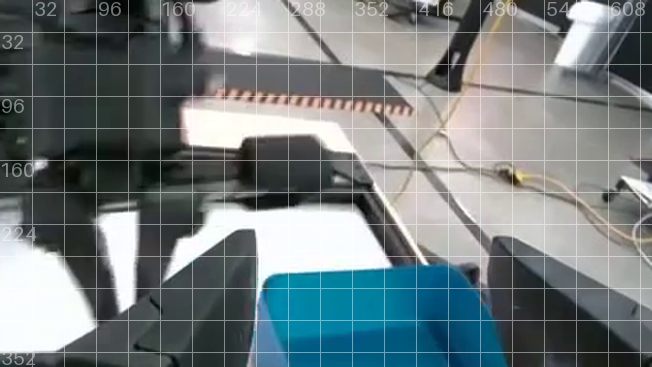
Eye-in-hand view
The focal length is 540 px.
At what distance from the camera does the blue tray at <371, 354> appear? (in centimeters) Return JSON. {"value_cm": 44.0}
